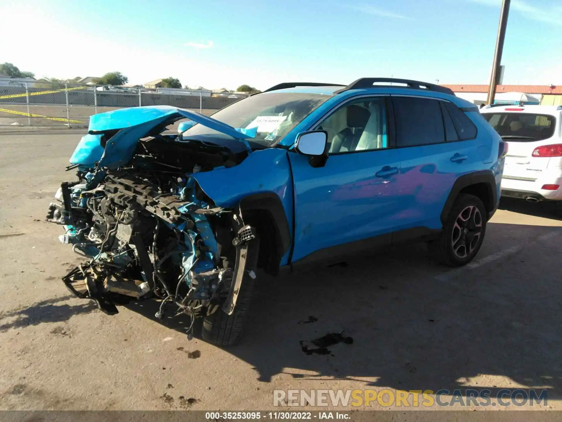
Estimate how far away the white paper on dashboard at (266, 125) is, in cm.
384.0
